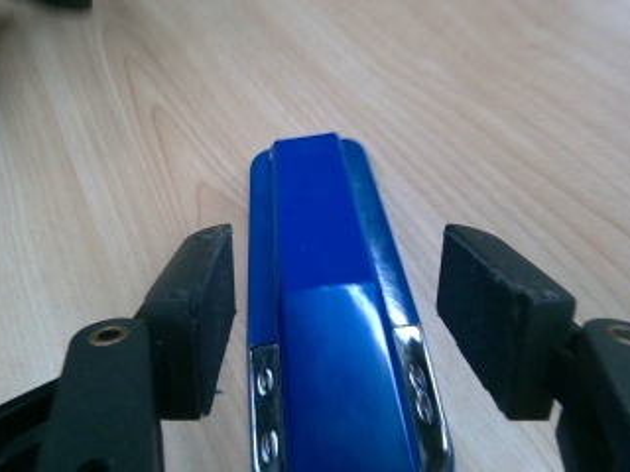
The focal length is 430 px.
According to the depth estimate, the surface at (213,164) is 191 millimetres from the camera.
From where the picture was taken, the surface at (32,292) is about 165 millimetres away.
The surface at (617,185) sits 171 millimetres from the camera.
